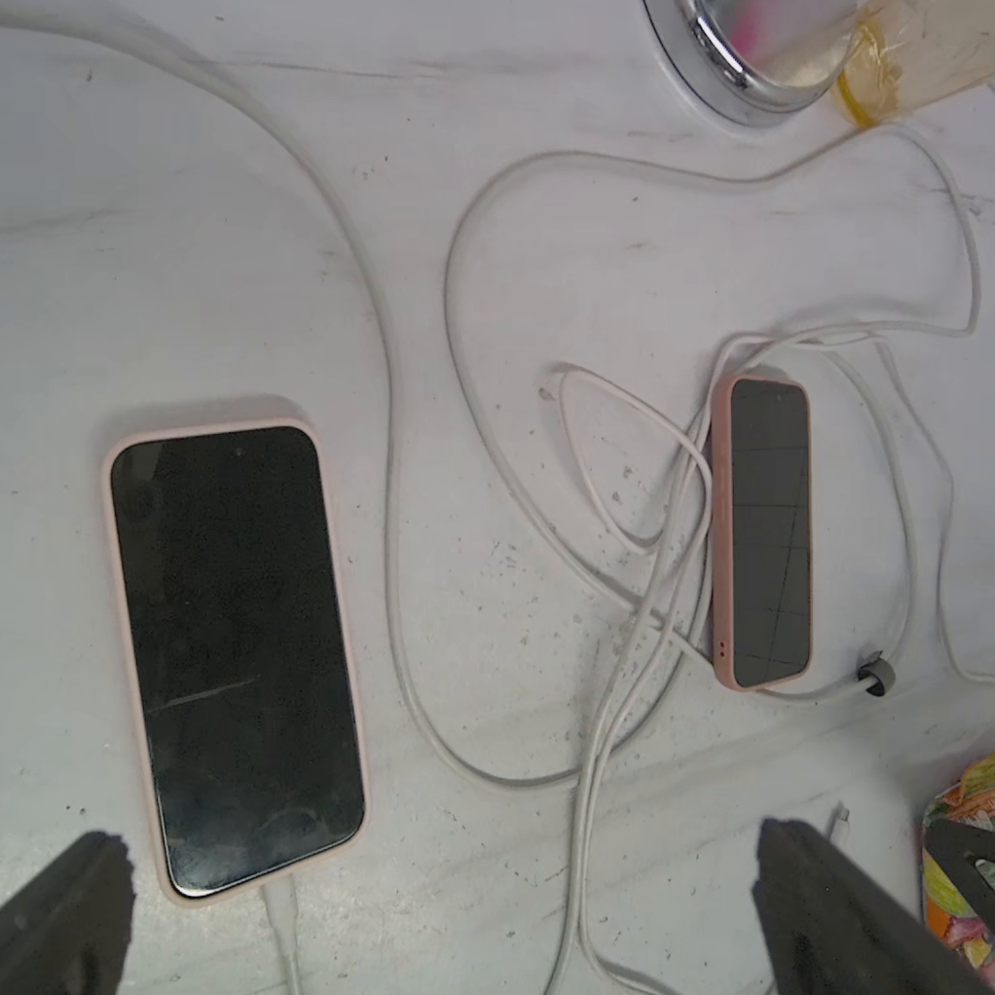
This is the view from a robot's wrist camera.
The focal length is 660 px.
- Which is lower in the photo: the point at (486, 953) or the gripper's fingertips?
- The point at (486, 953) is lower in the photo.
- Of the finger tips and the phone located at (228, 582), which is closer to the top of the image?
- The phone located at (228, 582) is closer to the top edge than the finger tips.
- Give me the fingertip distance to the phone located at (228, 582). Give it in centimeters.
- I'd put it at 15.1 centimeters.
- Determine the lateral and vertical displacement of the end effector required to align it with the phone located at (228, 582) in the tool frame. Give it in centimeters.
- Go 6.5 centimeters to the left and 4.7 centimeters down.
